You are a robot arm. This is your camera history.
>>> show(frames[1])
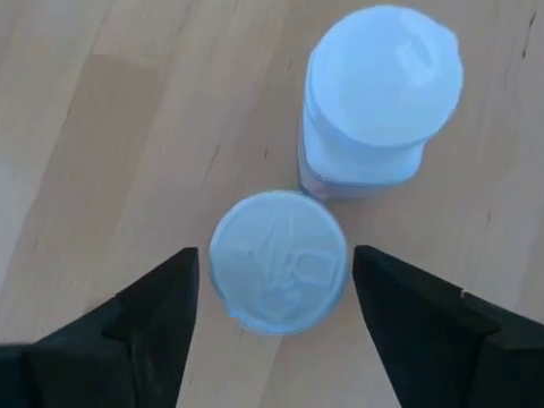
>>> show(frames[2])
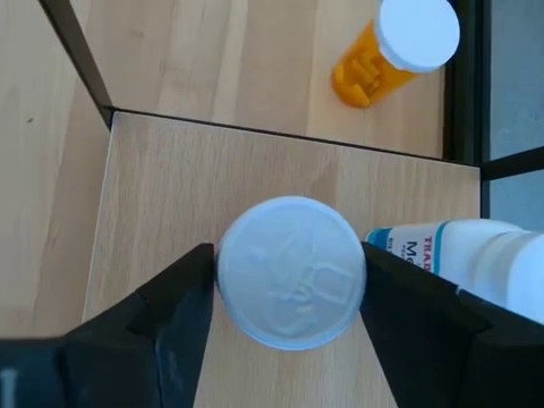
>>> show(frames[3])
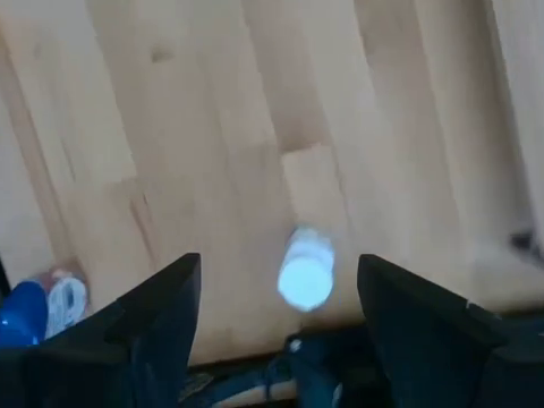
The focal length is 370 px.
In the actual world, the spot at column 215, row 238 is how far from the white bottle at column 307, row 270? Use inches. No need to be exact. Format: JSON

{"value_in": 4}

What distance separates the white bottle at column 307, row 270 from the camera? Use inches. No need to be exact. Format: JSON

{"value_in": 11}

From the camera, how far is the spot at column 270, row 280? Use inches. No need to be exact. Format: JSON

{"value_in": 14}

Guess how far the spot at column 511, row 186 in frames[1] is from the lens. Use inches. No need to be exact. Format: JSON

{"value_in": 7}

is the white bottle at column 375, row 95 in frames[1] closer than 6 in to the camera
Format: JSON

{"value": true}

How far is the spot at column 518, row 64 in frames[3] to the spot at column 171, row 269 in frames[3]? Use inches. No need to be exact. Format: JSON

{"value_in": 12}

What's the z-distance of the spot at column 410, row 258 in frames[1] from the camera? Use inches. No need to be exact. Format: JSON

{"value_in": 7}

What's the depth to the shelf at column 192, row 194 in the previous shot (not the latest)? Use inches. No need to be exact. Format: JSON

{"value_in": 7}

